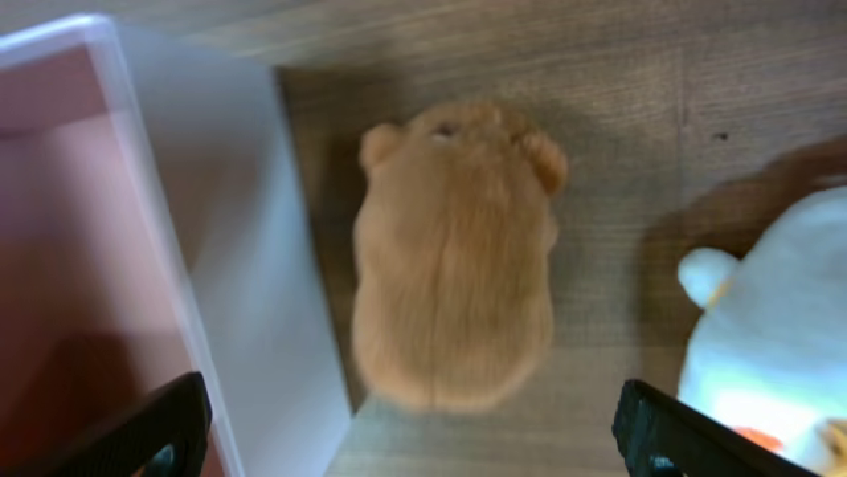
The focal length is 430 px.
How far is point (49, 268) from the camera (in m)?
0.256
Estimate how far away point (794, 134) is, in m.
0.168
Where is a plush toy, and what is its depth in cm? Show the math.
Location: (466, 170)
Edge pixels: (354, 249), (547, 263)
Span in the image = √((547 - 354)² + (263 - 249)²) = 194 px
True span ≈ 6.1 cm
Depth = focal length × true span / span in the image = 430 × 6.1 / 194 = 13.5 cm
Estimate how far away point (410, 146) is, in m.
0.139
